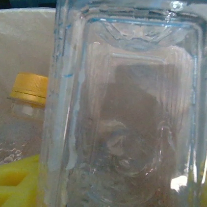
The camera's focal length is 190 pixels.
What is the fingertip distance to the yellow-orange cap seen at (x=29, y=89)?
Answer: about 6.5 cm
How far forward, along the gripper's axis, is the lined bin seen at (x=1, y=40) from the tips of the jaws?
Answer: about 6.6 cm
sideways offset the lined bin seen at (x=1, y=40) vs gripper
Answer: left 8.2 cm
